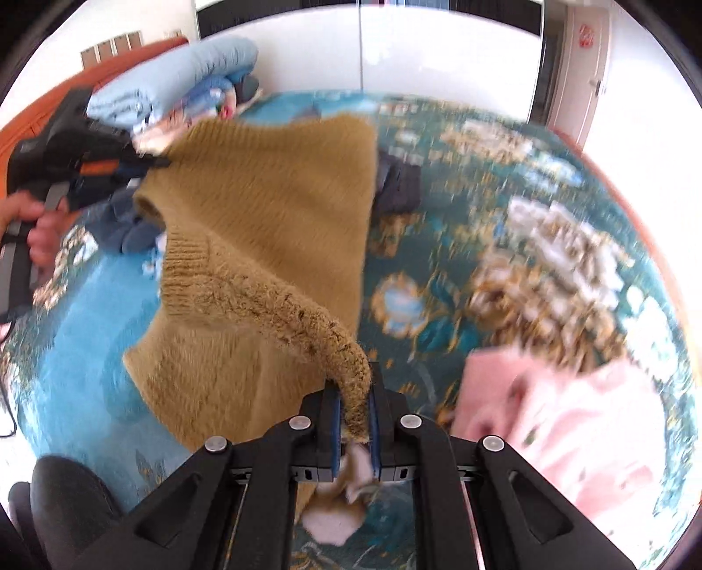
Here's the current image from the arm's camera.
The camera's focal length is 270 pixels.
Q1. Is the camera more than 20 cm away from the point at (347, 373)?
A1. no

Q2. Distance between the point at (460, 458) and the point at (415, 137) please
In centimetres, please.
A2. ~75.2 cm

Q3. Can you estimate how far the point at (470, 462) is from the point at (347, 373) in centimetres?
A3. ~5.6 cm

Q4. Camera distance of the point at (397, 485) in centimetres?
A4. ~19.8 cm

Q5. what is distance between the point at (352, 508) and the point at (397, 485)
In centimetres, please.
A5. ~4.5 cm

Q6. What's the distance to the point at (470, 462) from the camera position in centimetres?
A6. ~6.3 cm

